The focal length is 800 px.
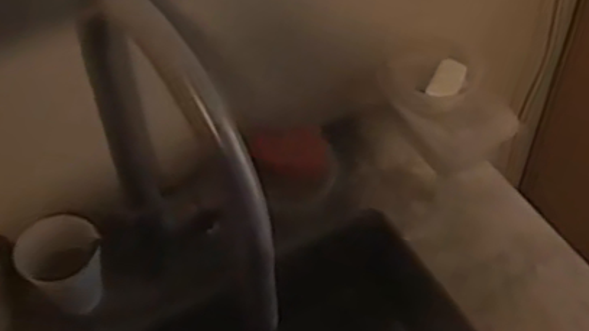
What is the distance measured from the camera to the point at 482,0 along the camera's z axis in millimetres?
1047

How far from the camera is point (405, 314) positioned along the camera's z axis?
94.5 centimetres

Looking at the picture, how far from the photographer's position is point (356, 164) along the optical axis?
3.034ft

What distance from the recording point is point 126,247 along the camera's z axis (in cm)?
82.2

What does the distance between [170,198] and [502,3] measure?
53.0 centimetres

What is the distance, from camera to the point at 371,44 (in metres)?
1.024

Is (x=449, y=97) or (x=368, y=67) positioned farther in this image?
(x=368, y=67)

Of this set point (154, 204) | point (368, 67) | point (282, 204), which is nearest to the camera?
point (154, 204)

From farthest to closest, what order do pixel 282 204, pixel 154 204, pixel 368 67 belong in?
1. pixel 368 67
2. pixel 282 204
3. pixel 154 204

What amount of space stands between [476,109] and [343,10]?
20.3 centimetres

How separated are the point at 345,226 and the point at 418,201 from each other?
3.82 inches

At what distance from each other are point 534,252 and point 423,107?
206 mm

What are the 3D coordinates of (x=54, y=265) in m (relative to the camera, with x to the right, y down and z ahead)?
(-0.233, 0.097, 0.807)

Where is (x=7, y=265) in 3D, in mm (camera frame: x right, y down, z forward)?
(-271, 95, 791)

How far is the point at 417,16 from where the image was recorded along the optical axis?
103.2cm

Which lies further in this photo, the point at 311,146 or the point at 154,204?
the point at 311,146

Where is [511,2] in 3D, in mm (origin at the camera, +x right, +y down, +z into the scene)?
(292, -220, 1057)

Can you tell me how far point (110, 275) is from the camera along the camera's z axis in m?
0.830

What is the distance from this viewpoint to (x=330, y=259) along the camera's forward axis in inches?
36.30

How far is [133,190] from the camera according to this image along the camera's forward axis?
2.488 feet

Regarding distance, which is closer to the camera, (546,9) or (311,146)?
(311,146)

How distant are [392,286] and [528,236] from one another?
174 mm

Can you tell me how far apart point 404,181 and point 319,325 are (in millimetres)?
194
